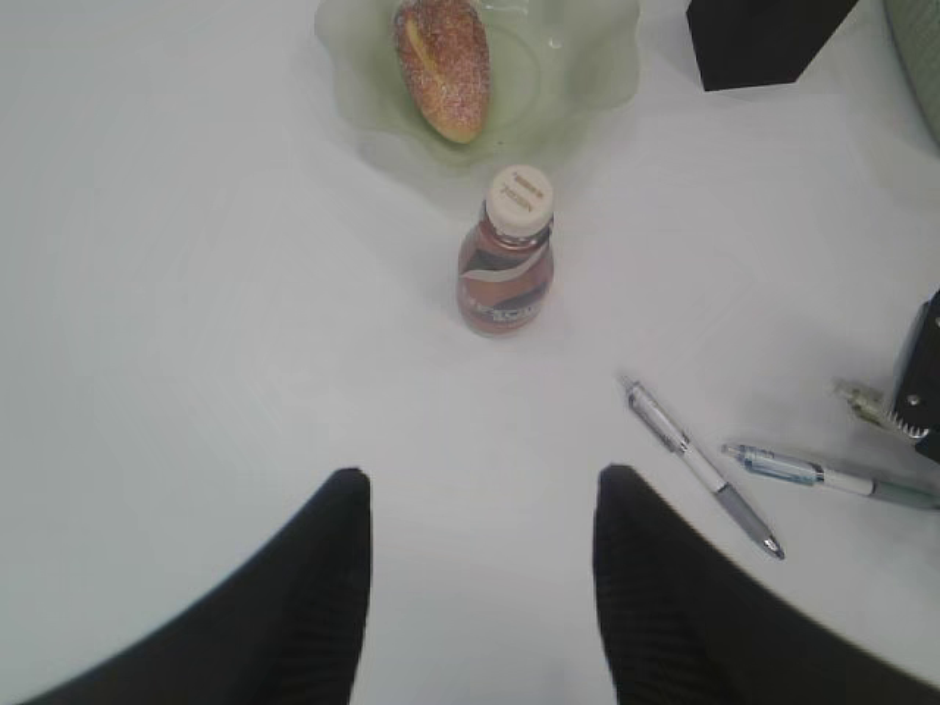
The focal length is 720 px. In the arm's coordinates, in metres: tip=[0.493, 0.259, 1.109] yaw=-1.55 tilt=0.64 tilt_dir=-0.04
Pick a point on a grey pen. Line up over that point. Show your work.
Grey pen: pixel (677, 441)
Going straight down, the gripper lands at: (452, 527)
Offset right in the picture ≈ 0.144 m
Offset up in the picture ≈ 0.055 m
Picture right, in the arm's axes = (cos(yaw), sin(yaw)) = (cos(-1.55), sin(-1.55)) = (0.021, -1.000)
Picture up, in the arm's axes = (-sin(yaw), cos(yaw)) = (1.000, 0.021)
Move = offset right × picture right + offset up × picture up = 0.144 × (0.021, -1.000) + 0.055 × (1.000, 0.021) = (0.058, -0.143) m
Target = tip + move = (0.493, 0.259) + (0.058, -0.143) = (0.551, 0.116) m
Length of the move = √(0.058² + (-0.143)²) = 0.154 m
Lined up to begin with (within 0.02 m)? 0.154 ≥ 0.02, so no
